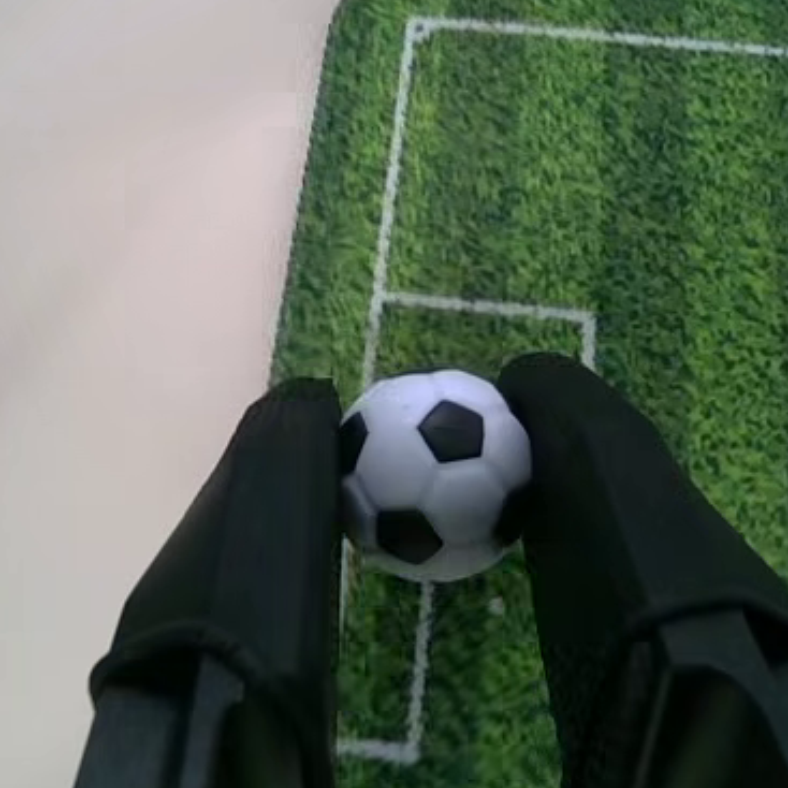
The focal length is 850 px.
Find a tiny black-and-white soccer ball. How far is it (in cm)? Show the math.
Location: (436, 475)
Edges: (436, 372), (436, 580)
Apparent size = 580 − 372 = 208 px
Physical size ≈ 2.2 cm
Distance = focal length × physical size / apparent size = 850 × 2.2 / 208 = 9.0 cm
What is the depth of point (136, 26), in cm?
15.2
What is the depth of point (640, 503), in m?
0.068
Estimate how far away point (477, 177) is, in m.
0.137
